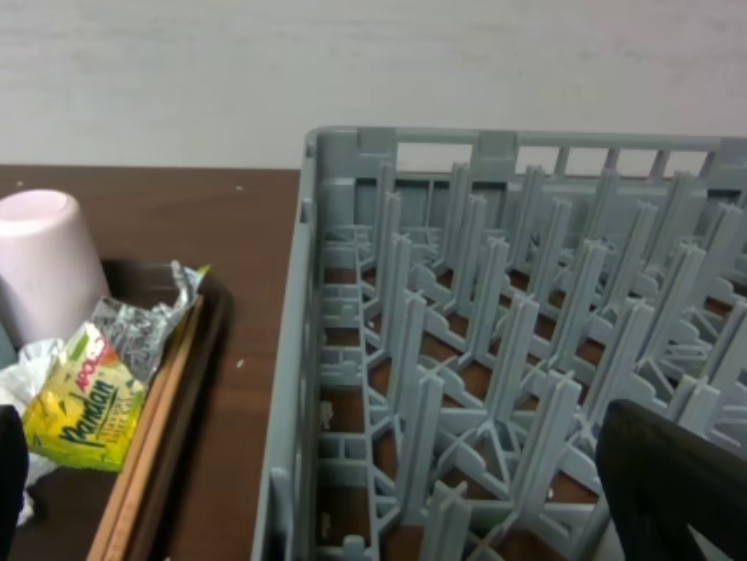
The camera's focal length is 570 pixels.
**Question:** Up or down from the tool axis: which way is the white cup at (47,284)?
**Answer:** down

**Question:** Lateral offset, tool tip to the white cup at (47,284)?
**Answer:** left by 15.9 cm

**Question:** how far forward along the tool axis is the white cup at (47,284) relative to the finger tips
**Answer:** about 22.3 cm

